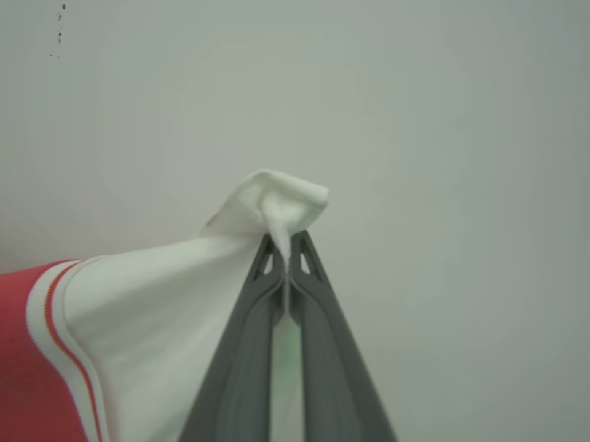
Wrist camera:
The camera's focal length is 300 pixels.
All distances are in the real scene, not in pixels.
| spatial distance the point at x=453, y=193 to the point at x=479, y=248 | 2.6 inches |
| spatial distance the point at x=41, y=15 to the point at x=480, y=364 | 22.9 inches |
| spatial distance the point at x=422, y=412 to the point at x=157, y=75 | 18.1 inches |
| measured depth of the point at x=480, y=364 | 13.5 inches |
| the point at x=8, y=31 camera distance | 10.2 inches |
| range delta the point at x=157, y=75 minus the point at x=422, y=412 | -2.9 inches |
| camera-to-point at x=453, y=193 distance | 12.3 inches |
